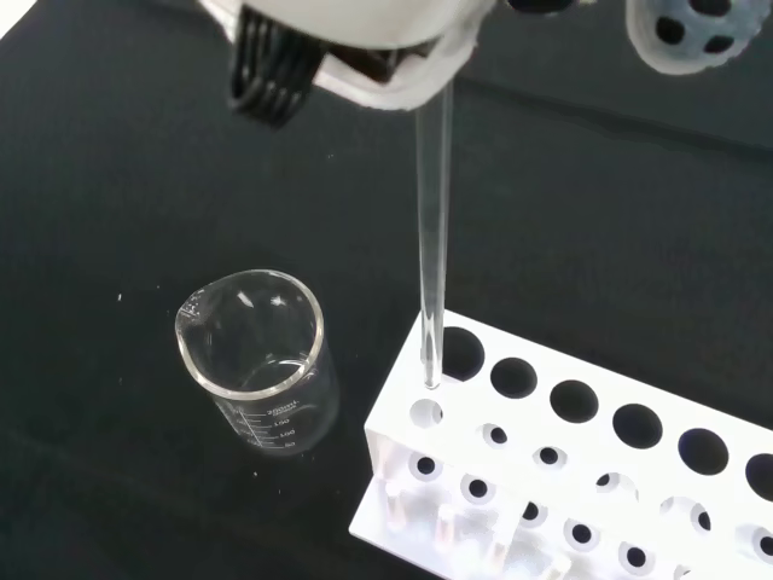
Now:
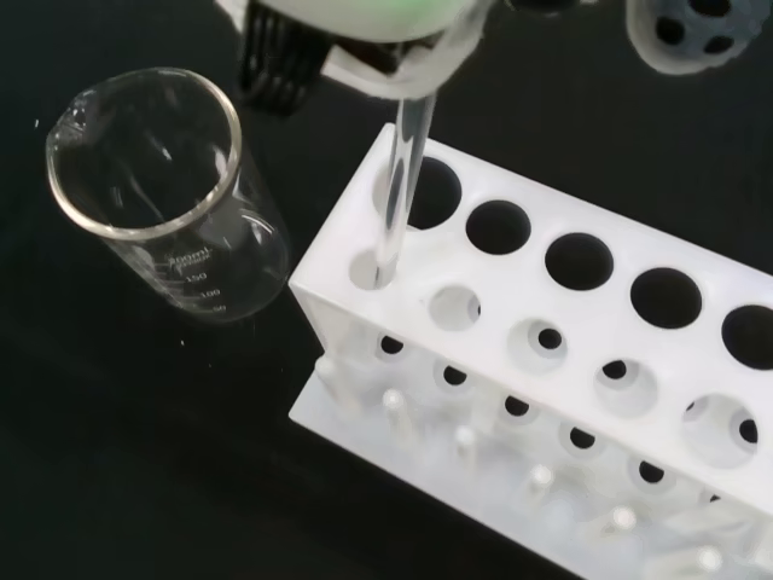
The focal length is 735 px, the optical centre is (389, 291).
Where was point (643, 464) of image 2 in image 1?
[630, 551]
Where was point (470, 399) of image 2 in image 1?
[493, 507]
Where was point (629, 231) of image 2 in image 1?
[608, 378]
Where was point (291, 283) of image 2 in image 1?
[366, 427]
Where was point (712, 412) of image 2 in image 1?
[677, 509]
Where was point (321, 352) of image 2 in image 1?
[372, 475]
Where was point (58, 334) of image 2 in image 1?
[153, 472]
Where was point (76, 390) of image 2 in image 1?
[171, 518]
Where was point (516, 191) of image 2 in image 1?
[524, 351]
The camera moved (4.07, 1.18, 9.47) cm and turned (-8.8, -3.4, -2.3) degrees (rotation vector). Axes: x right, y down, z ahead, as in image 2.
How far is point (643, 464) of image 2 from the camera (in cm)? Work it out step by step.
In image 1: (630, 551)
Lens distortion: small
Without the rotation = (630, 551) rotated by (8.8, 3.4, 2.3) degrees = (660, 444)
Disparity in y = 444 - 464 = -20 px
Pixels from centre = 444 - 291 = 153 px
Depth = (focal length * move down - pixels from centre * move ahead) / disparity = (735 * 1.18 - 153 * 9.47) / (-20) = (867.3 - 1448.91) / (-20) = -581.61 / (-20) = 29.1 cm
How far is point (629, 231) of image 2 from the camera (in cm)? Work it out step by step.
In image 1: (608, 378)
Lens distortion: small
Without the rotation = (608, 378) rotated by (8.8, 3.4, 2.3) degrees = (653, 275)
Disparity in y = 275 - 231 = 44 px
Pixels from centre = 275 - 291 = -16 px
Depth = (focal length * move down - pixels from centre * move ahead) / disparity = (735 * 1.18 - (-16) * 9.47) / 44 = (867.3 - (-151.52)) / 44 = 1018.82 / 44 = 23.2 cm
